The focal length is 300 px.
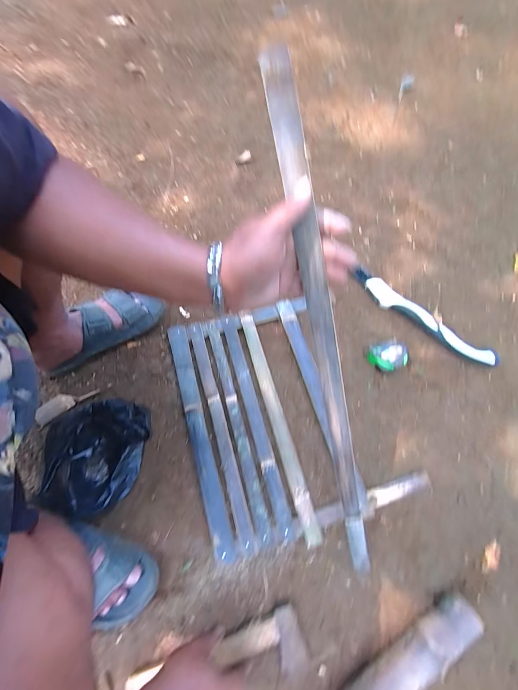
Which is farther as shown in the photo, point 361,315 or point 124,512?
point 361,315

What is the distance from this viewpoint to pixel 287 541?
530 mm

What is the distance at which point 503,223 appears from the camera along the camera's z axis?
0.837 metres

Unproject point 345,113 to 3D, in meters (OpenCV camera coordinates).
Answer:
(0.292, -0.785, 1.027)

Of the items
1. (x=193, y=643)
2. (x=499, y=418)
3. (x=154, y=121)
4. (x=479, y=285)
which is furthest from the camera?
(x=154, y=121)

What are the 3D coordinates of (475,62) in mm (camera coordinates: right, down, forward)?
(813, -1060, 1136)

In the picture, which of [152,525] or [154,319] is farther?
[154,319]

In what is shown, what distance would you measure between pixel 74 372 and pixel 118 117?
86.8 centimetres

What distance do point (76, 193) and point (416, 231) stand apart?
841 mm

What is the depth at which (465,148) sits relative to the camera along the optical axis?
3.110 feet

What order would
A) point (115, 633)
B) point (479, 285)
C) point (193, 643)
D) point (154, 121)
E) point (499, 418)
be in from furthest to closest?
point (154, 121) → point (479, 285) → point (499, 418) → point (115, 633) → point (193, 643)

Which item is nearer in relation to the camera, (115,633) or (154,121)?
(115,633)

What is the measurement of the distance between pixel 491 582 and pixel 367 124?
1270 millimetres

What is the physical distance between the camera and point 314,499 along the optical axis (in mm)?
564

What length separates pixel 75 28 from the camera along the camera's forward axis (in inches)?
46.56

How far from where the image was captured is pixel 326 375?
14.47 inches

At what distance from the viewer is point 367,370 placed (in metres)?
0.672

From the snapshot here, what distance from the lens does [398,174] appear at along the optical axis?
881mm

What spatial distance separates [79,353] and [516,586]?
924 mm

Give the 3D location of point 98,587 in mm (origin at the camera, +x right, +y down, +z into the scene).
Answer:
(-249, 378, 462)

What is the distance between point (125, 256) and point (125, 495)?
455 millimetres

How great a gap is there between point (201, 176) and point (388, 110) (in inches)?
27.95

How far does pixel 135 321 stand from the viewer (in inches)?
25.39
